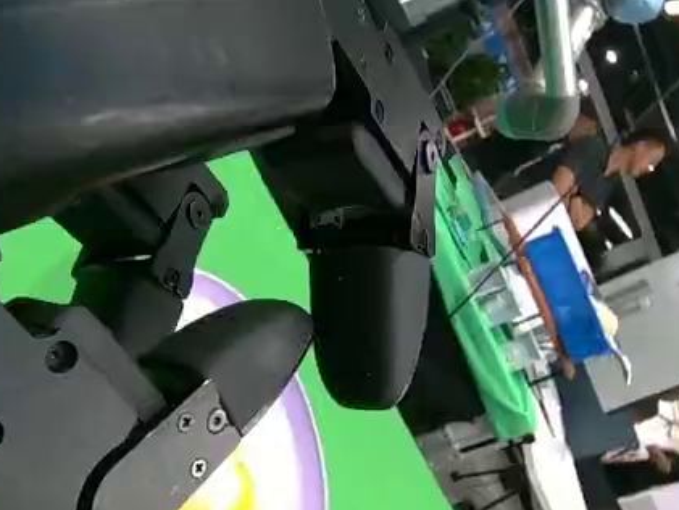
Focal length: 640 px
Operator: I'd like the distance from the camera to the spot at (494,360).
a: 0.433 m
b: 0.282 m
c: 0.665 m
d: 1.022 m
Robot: d
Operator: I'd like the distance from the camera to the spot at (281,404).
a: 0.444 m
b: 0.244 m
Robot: a
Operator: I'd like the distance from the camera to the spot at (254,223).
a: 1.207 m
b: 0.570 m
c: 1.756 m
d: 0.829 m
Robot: b
